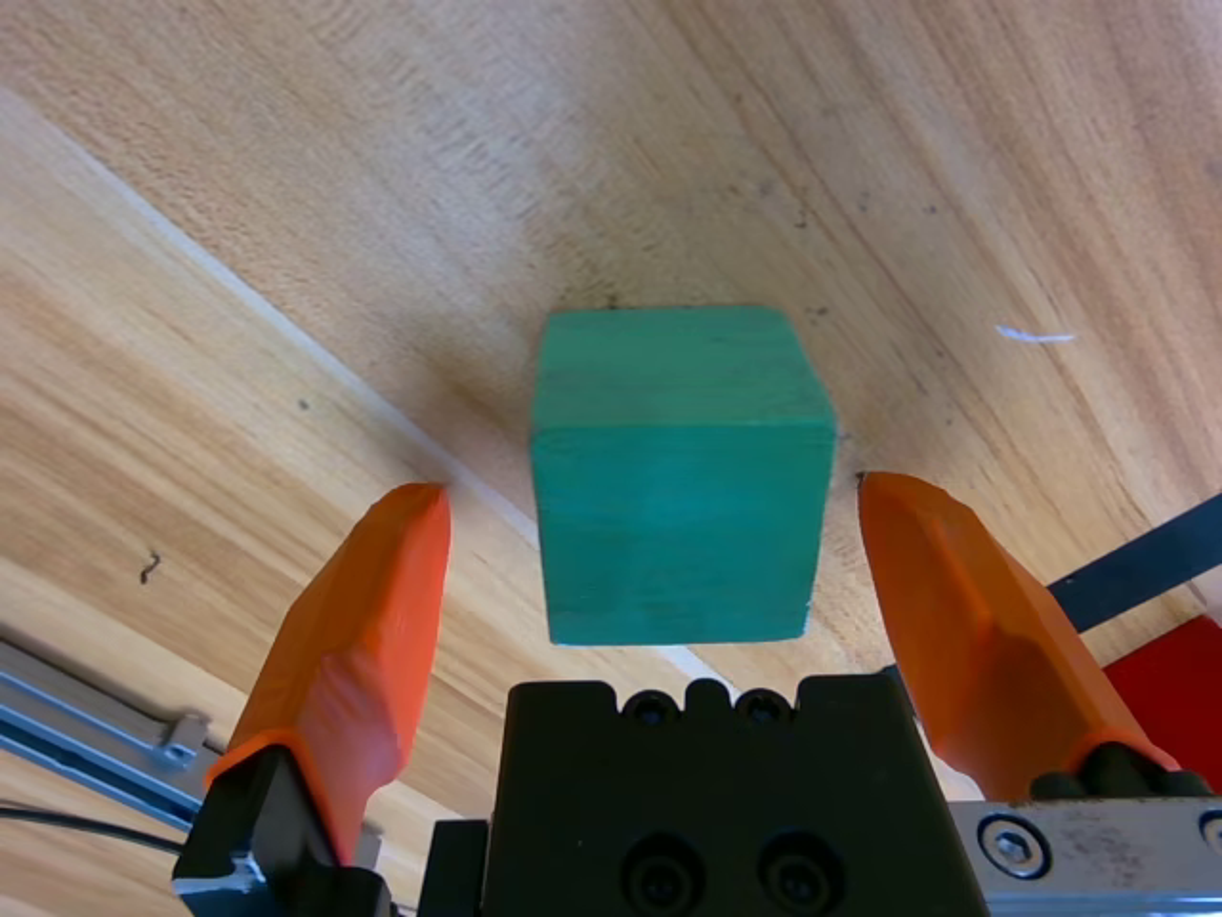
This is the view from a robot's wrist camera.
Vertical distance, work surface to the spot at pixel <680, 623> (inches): 1.6
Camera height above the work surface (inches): 4.8
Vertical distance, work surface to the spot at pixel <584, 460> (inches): 1.6
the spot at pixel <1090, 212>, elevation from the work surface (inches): 0.0
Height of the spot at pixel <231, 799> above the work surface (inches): 3.1
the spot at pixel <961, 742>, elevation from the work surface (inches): 2.3
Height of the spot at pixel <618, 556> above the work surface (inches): 1.6
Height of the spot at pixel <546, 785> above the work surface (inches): 3.2
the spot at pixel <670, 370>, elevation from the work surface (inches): 1.0
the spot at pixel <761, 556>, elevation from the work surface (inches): 1.6
